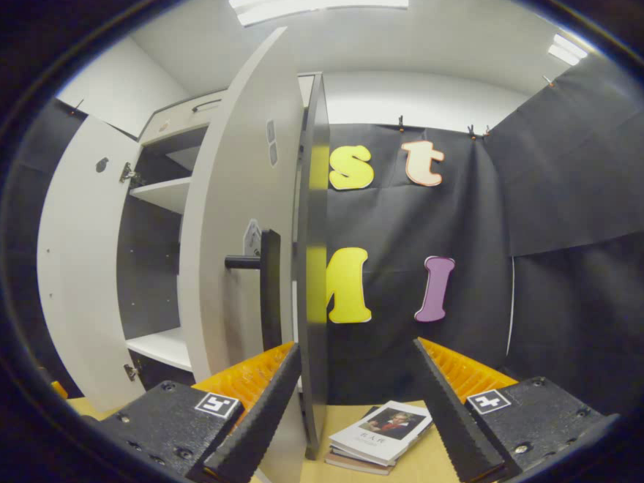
pixel [407, 255] behind pixel [206, 347] (depth) (inches): 27.4
pixel [224, 154] depth estimate (inches): 5.6
pixel [376, 321] distance to camera (inches): 30.9
pixel [413, 394] depth from viewpoint (inches): 28.7
direct distance pixel [206, 347]–pixel [400, 217] (inches): 32.2
depth reading for pixel [400, 217] (inches): 32.6
distance camera to pixel [361, 289] (inches): 31.5
